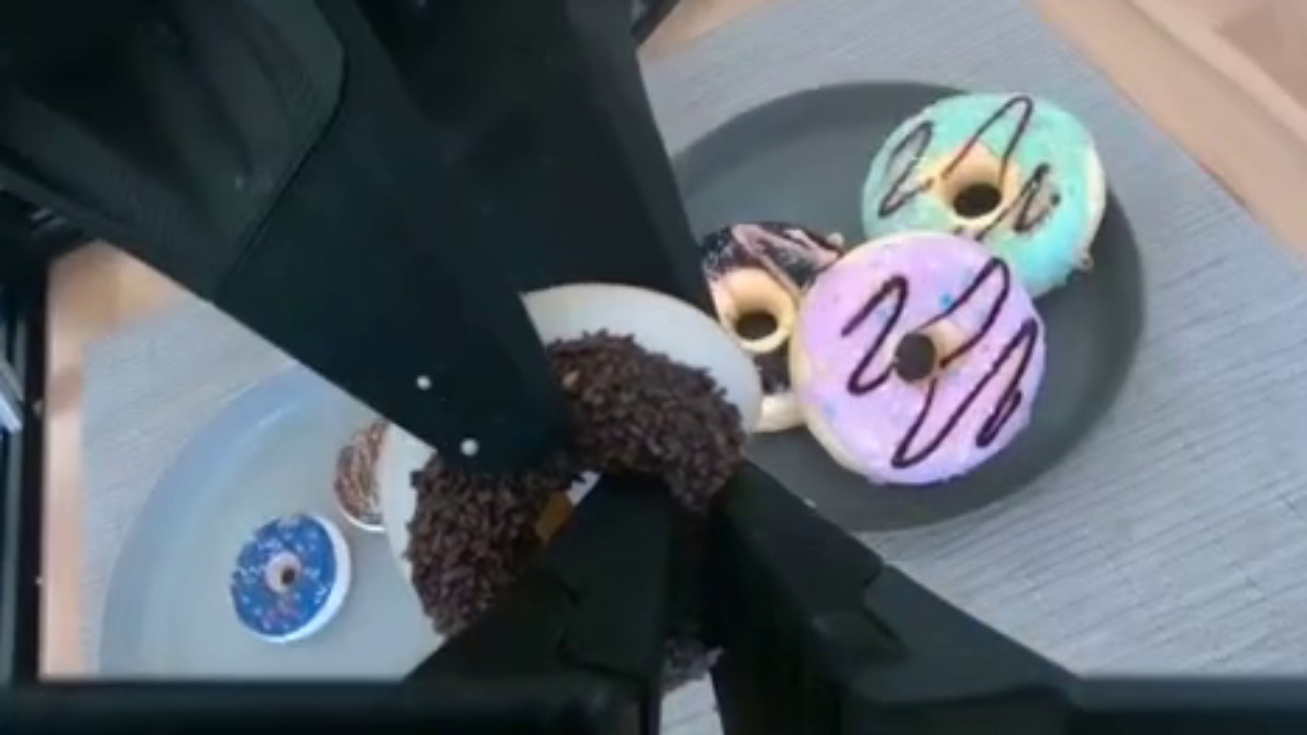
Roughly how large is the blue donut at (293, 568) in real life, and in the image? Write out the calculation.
Physical size: about 4.8 cm
Opposite edges: (261, 636), (319, 521)
Size in pixels = sqrt((319 - 261)^2 + (636 - 521)^2) = 129 px
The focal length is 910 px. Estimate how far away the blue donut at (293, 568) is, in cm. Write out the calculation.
Distance from the camera = focal length * physical size / size in pixels = 910 * 4.8 / 129 = 33.9 cm
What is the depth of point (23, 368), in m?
0.478
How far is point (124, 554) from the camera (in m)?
0.380
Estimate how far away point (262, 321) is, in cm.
9.5
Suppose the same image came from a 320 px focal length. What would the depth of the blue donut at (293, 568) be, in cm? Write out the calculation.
Distance from the camera = focal length * physical size / size in pixels = 320 * 4.8 / 129 = 11.9 cm
